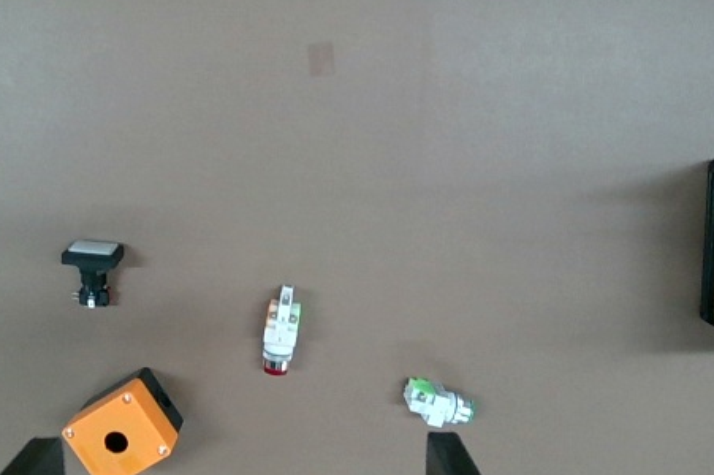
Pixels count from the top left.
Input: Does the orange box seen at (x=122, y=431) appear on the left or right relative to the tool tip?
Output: left
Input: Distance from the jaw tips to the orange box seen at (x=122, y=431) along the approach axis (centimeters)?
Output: 37.8 centimeters
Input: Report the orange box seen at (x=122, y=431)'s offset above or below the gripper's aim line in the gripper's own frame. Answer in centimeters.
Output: down by 16.6 centimeters
